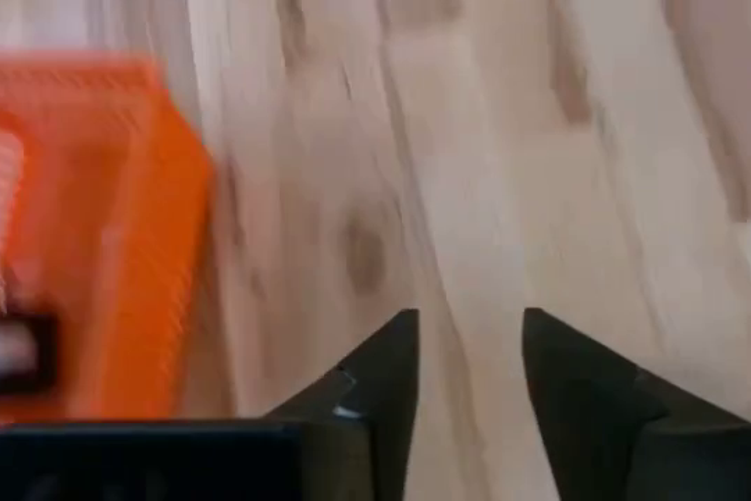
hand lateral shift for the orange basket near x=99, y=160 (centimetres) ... 17.2 left
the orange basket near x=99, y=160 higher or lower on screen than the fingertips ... higher
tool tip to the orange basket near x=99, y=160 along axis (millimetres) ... 117
